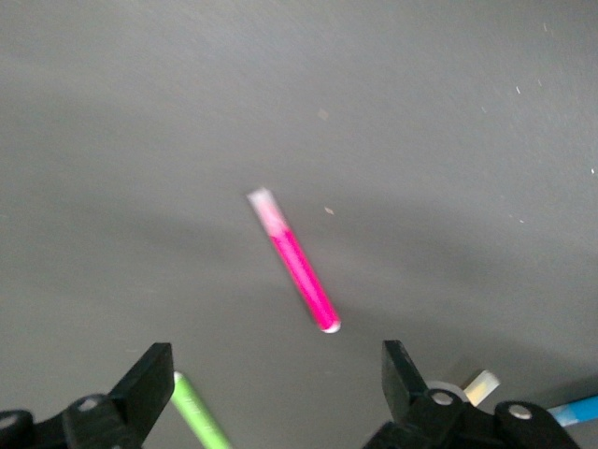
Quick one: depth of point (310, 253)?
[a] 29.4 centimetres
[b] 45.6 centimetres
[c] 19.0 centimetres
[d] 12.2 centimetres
a
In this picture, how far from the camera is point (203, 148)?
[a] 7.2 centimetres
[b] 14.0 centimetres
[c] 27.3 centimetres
c
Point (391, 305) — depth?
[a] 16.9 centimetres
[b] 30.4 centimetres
b
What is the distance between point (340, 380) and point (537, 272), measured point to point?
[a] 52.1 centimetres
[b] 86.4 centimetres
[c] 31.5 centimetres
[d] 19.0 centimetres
d
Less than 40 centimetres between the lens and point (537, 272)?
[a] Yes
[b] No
a
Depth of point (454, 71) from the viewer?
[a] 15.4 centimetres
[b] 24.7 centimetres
b
